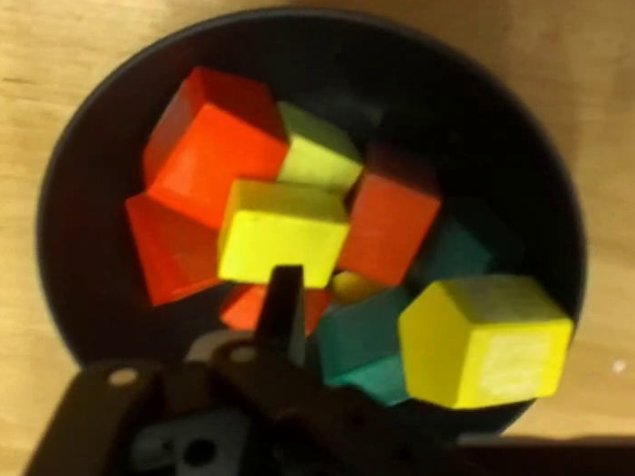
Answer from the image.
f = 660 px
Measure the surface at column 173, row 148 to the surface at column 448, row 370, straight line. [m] 0.11
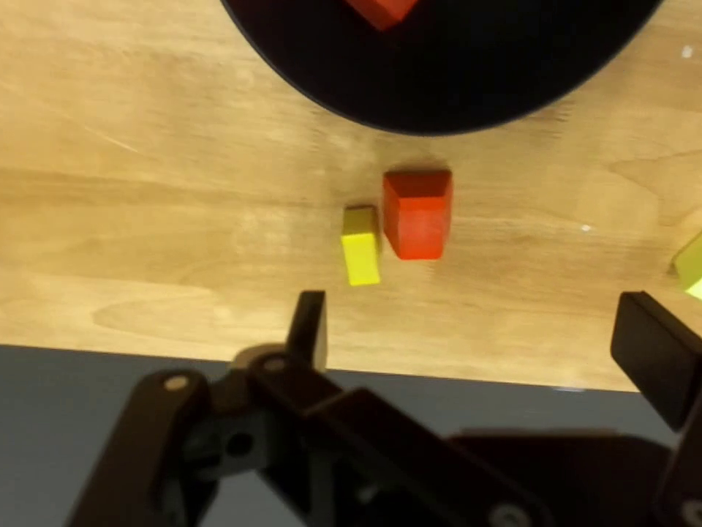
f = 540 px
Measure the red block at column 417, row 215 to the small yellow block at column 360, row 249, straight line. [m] 0.04
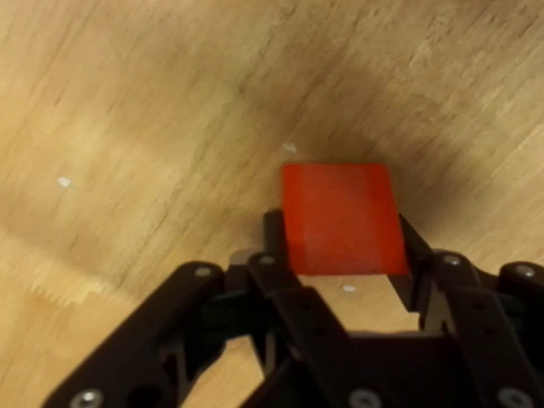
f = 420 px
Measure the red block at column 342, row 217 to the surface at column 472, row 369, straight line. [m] 0.08
